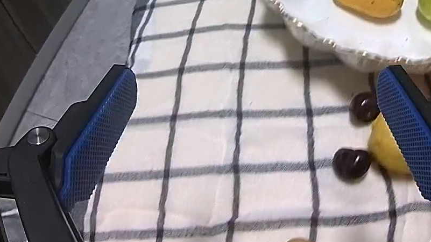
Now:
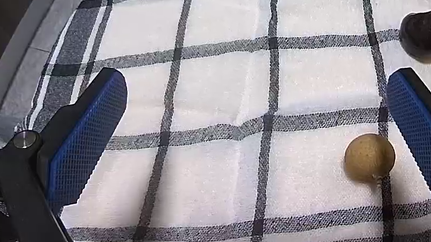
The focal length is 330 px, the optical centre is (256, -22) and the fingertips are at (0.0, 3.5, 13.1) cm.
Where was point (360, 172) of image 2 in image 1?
out of view
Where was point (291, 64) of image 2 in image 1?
[249, 184]
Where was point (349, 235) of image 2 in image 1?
out of view
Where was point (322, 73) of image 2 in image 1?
[271, 192]
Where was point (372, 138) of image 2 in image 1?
[301, 241]
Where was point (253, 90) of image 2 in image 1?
[221, 203]
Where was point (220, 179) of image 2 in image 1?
out of view
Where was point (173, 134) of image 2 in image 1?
[166, 230]
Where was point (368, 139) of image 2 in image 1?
[298, 241]
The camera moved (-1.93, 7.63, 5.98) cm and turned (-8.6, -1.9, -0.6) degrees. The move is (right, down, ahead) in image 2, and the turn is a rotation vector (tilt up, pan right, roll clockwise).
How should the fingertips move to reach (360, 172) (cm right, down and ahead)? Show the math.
Same point in image 1: out of view, so can't triangulate
Depth ≈ 12.1 cm
Right of the camera ≈ 4.5 cm
Down from the camera ≈ 8.5 cm
From the fingertips = (right, down, depth) - fingertips = (4.5, 8.5, 12.1) - (0.0, 3.5, 13.1) = (4.5, 5.0, -1.0) cm
If I closed now, would that point be between the fingertips? no
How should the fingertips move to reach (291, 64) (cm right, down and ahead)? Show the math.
Same point in image 1: (249, 184)
Lens distortion: too large to triangulate
Depth ≈ 17.9 cm
Right of the camera = (x - centre x) * depth / focal length = (291 - 256) * 17.9 / 330 = 1.9 cm
Down from the camera = (y - centre y) * depth / focal length = (64 - (-22)) * 17.9 / 330 = 4.7 cm
From the fingertips = (right, down, depth) - fingertips = (1.9, 4.7, 17.9) - (0.0, 3.5, 13.1) = (1.9, 1.2, 4.8) cm
If I closed now, would that point be between the fingertips? no
